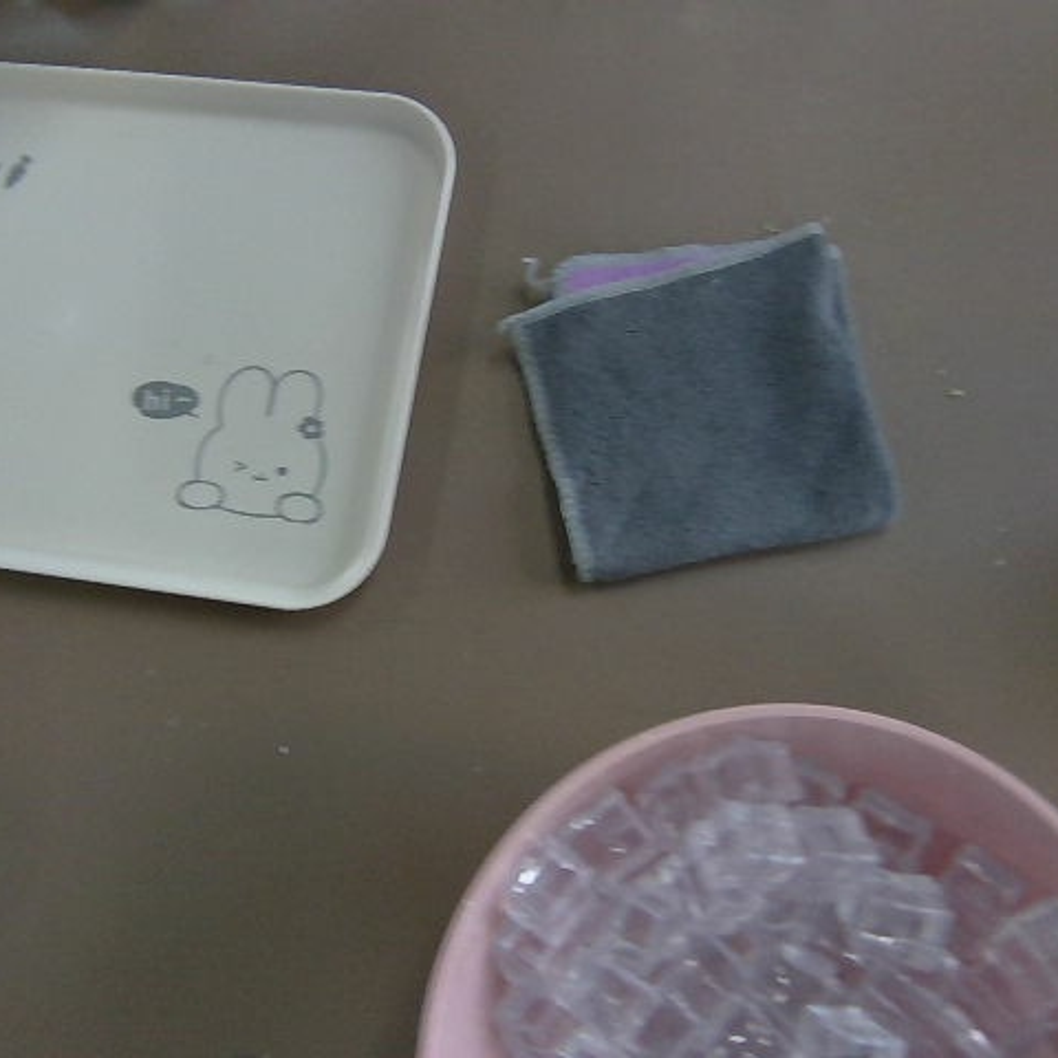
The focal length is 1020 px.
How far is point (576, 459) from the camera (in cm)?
40.2
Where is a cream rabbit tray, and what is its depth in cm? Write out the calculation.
Pixel: (84, 325)
Edges: (45, 571), (117, 74)
Size in pixels = sqrt((117 - 45)^2 + (571 - 74)^2) = 502 px
Actual size ≈ 22.8 cm
Distance from the camera = focal length * actual size / size in pixels = 1020 * 22.8 / 502 = 46.3 cm
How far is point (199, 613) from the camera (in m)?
0.414
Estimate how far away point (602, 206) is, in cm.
43.2
